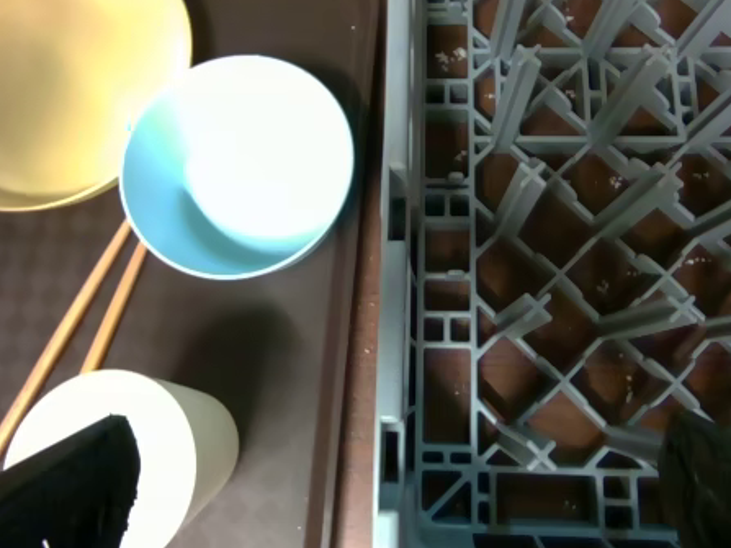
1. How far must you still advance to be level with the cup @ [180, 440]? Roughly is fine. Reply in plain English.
82 mm forward.
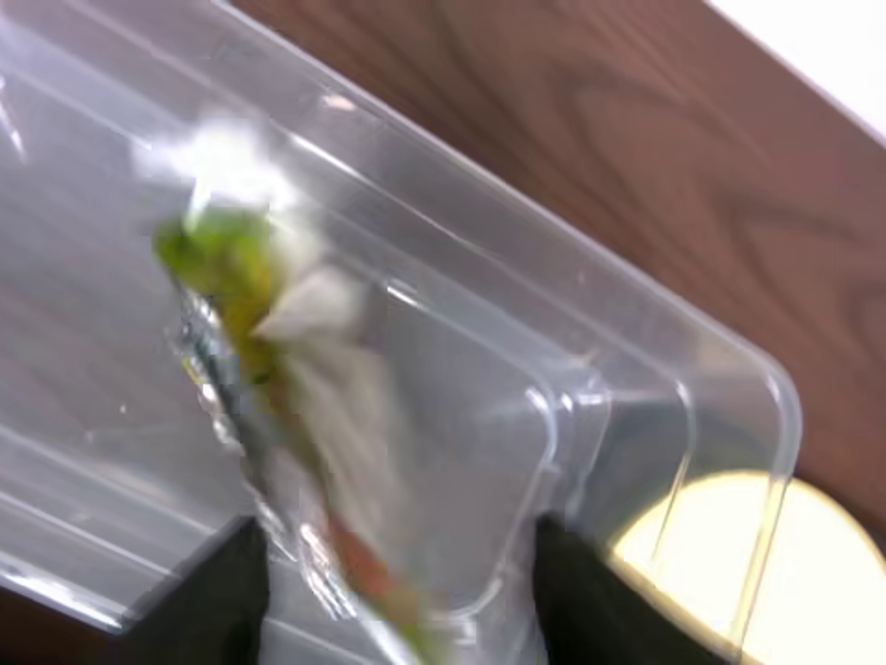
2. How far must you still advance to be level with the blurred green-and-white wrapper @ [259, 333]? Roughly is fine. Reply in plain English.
131 mm forward.
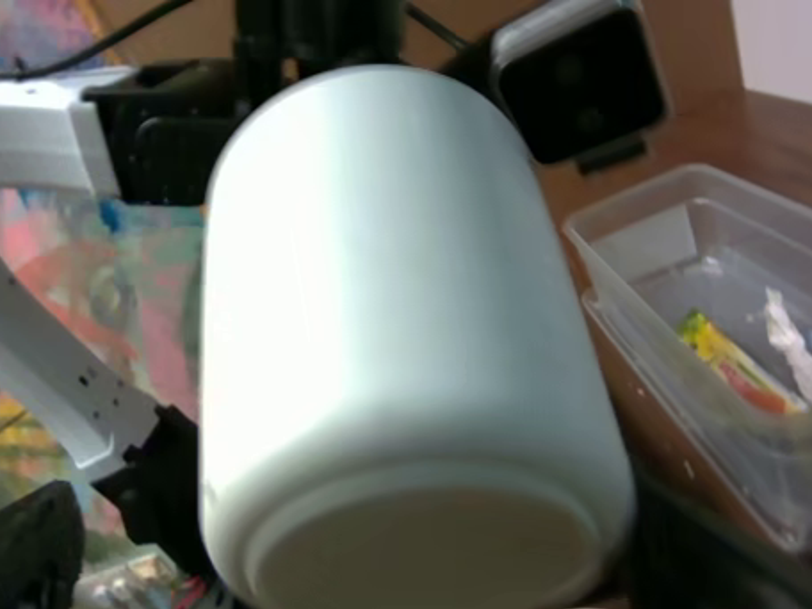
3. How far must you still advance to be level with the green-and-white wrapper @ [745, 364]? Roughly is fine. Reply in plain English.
299 mm forward.
